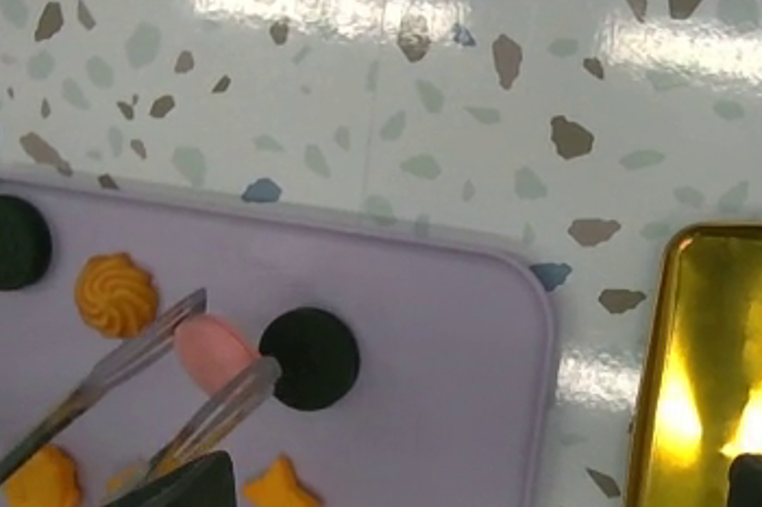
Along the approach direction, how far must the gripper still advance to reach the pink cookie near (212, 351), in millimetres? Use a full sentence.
The forward offset of the pink cookie near (212, 351) from the gripper's fingertips along the tool axis is 157 millimetres.

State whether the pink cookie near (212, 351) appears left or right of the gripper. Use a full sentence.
Relative to the gripper, the pink cookie near (212, 351) is on the left.

